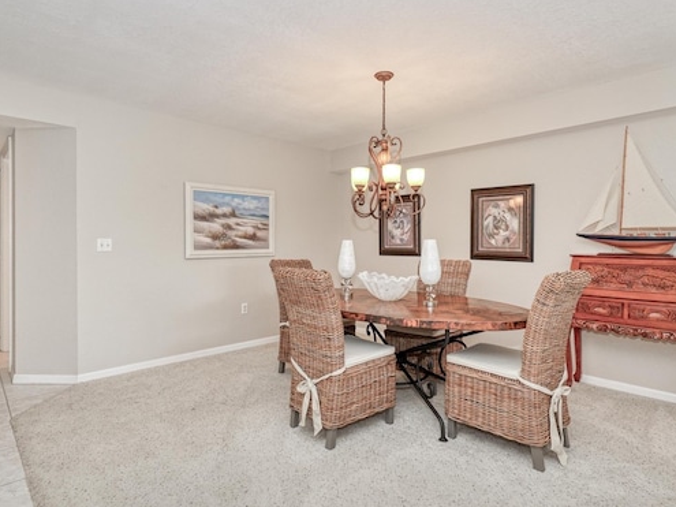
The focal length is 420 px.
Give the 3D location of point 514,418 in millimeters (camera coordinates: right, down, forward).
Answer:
(882, 830, 2079)

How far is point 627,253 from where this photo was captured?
3098 mm

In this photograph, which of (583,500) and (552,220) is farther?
(552,220)

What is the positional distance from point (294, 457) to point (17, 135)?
3.30m

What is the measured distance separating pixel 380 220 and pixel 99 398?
3316 mm

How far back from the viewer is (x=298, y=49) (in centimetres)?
258

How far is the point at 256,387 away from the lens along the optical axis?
126 inches

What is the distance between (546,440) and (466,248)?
7.77ft

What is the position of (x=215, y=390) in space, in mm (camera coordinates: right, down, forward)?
(-939, 1043, 3146)

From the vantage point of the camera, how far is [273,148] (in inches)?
185

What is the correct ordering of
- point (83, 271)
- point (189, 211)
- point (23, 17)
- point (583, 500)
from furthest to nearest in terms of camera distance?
1. point (189, 211)
2. point (83, 271)
3. point (23, 17)
4. point (583, 500)

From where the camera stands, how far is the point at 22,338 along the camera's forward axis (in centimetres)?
332

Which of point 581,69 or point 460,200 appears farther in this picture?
point 460,200

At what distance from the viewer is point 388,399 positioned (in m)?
2.51

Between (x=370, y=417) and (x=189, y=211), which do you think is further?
(x=189, y=211)

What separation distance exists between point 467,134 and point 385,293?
196 cm

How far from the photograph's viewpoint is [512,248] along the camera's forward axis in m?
3.81

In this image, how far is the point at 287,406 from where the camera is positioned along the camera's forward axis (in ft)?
9.29

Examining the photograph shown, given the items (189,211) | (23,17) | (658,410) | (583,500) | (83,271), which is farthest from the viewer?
(189,211)

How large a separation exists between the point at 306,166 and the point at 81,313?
9.33 feet

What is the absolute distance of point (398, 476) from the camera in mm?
1984

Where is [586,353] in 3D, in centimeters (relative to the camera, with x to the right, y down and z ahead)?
(202, 81, 340)

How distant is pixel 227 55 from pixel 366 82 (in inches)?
39.9
